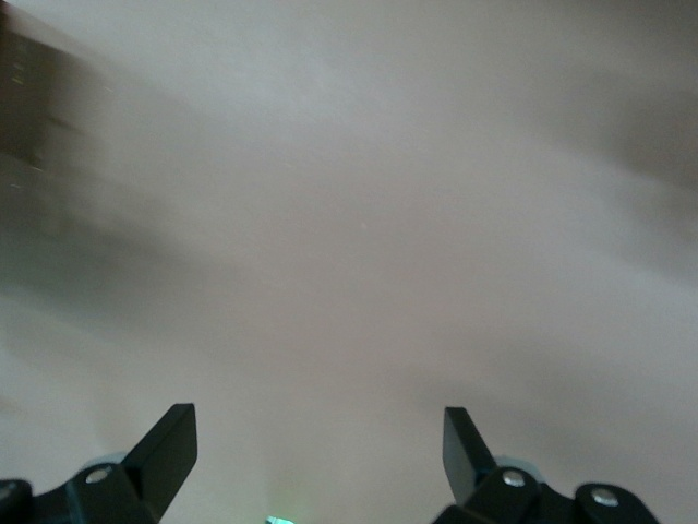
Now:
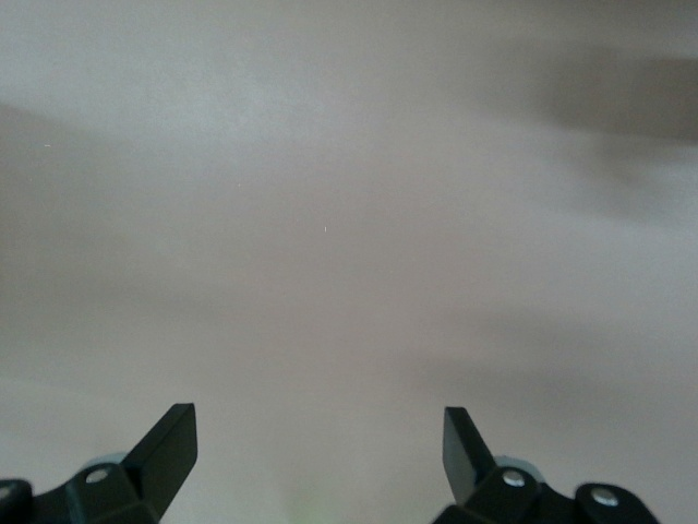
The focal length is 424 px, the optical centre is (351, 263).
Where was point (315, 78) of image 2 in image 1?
[386, 71]
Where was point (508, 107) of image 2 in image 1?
[579, 139]
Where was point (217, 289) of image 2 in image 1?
[244, 264]
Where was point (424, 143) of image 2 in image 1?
[483, 159]
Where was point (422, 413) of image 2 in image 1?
[422, 429]
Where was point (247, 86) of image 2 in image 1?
[315, 67]
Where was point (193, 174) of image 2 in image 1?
[243, 144]
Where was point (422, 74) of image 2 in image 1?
[496, 89]
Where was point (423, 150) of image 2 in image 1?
[481, 166]
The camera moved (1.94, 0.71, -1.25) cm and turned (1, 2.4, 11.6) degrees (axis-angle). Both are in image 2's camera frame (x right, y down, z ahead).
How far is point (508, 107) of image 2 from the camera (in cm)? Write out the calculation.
Match in image 1: (579, 139)
Lens distortion: small
Without the rotation = (579, 139) rotated by (-1, -2.4, -11.6) degrees = (528, 109)
Disparity in x = 528 − 508 = 20 px
Pixels from centre = 528 − 351 = 177 px
Depth = (focal length × move right − pixels from centre × move ahead) ÷ disparity = (424 × 1.94 − 177 × (-1.25)) ÷ 20 = (822.56 − (-221.25)) ÷ 20 = 1043.81 ÷ 20 = 52.2 cm
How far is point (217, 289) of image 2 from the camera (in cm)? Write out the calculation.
Match in image 1: (244, 264)
Lens distortion: small
Without the rotation = (244, 264) rotated by (-1, -2.4, -11.6) degrees = (228, 295)
Disparity in x = 228 − 217 = 11 px
Pixels from centre = 228 − 351 = -123 px
Depth = (focal length × move right − pixels from centre × move ahead) ÷ disparity = (424 × 1.94 − (-123) × (-1.25)) ÷ 11 = (822.56 − 153.75) ÷ 11 = 668.81 ÷ 11 = 60.8 cm
